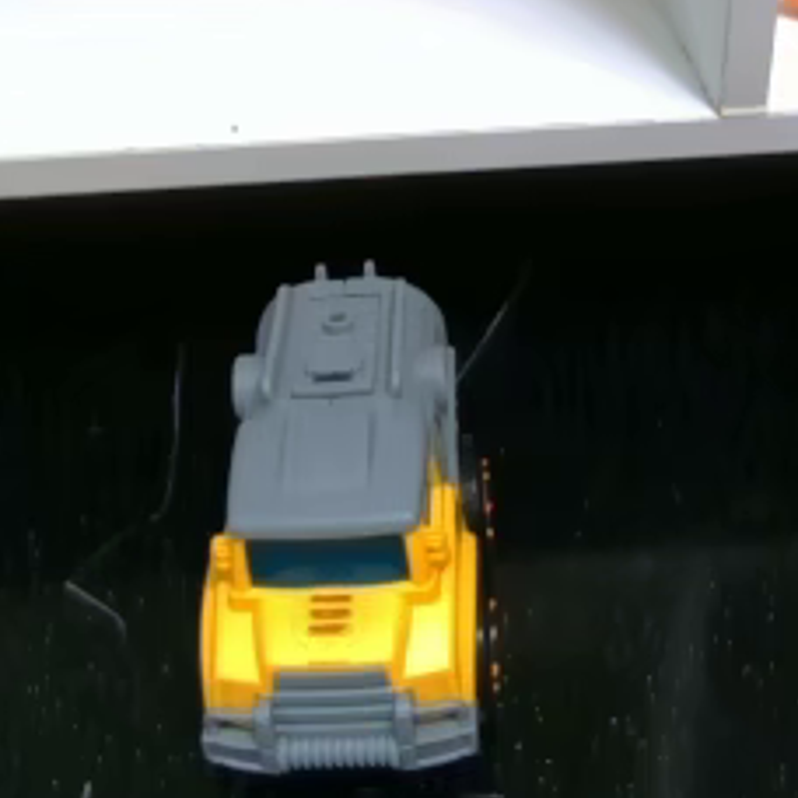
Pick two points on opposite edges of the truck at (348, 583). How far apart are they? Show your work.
Actual span ≈ 10.9 cm
Opposite edges: (348, 278), (348, 768)
Apparent span = 768 − 278 = 490 px
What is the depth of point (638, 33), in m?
0.342
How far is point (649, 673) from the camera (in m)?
0.266
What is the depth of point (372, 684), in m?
0.222
